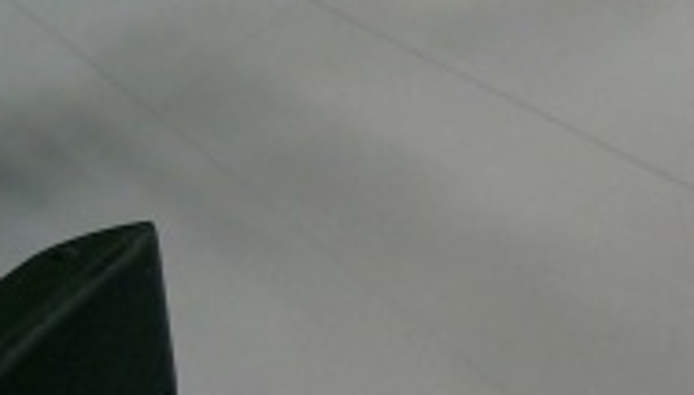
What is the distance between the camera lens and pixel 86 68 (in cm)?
44.2

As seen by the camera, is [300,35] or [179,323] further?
[300,35]

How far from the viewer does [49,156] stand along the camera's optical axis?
403 millimetres

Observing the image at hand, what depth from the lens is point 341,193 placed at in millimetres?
313

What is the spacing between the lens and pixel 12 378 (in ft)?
0.223

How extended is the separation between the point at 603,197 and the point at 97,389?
21.5 centimetres

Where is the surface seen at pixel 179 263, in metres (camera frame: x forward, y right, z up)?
(0.324, -0.063, -0.026)

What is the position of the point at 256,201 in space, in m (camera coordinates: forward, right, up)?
(0.329, -0.034, -0.002)

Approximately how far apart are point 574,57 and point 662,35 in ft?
0.117

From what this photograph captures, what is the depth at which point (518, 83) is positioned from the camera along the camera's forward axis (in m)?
0.314

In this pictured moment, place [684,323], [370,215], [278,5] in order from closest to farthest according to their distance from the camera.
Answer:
[684,323], [370,215], [278,5]

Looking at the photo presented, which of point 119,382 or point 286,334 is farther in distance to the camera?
point 286,334

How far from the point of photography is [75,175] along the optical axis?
38.7 centimetres

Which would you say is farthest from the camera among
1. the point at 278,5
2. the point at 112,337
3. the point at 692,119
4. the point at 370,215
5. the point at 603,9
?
the point at 278,5

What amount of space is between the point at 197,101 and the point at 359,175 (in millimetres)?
109

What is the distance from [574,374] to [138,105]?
0.850ft

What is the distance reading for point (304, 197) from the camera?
320 millimetres

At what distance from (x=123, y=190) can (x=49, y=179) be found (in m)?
0.046

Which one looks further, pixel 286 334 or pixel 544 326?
pixel 286 334

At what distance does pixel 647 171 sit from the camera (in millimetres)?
263

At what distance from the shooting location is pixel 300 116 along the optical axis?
35.3 cm

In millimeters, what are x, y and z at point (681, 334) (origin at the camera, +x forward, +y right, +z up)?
(222, 98, -40)

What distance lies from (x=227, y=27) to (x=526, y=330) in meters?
0.245
